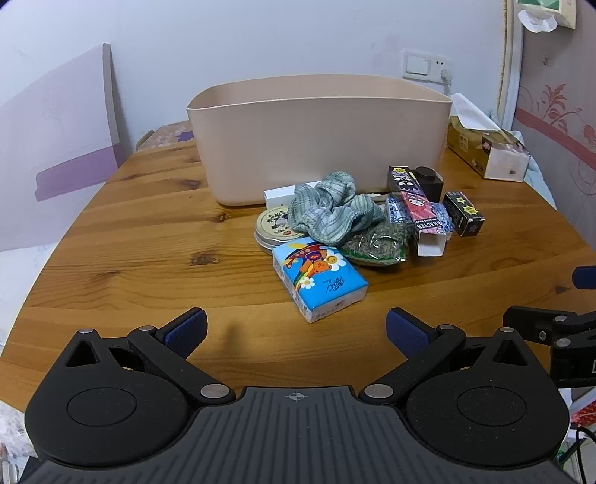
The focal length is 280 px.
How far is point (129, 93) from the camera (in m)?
0.564
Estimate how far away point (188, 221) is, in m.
0.286
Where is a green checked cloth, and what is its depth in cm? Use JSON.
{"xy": [327, 210], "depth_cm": 21.7}
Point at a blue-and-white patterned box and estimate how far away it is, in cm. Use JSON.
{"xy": [321, 281], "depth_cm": 18.6}
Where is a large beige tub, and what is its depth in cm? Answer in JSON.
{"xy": [268, 133], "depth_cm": 22.9}
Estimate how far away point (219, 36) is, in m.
0.514
